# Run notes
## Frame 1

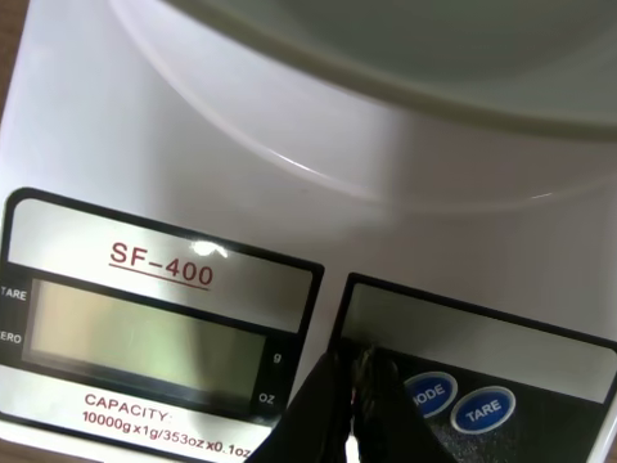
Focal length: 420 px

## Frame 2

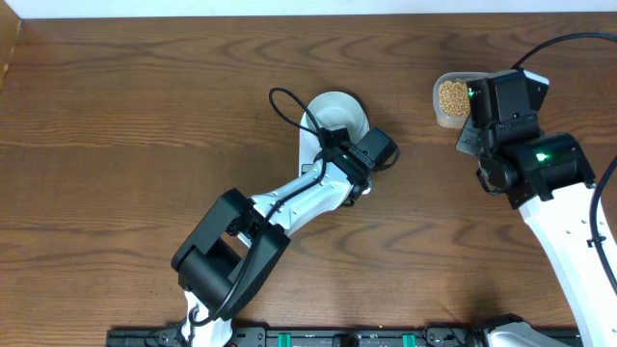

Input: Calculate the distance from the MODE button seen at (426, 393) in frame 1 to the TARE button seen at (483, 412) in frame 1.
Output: Approximately 1.5 cm
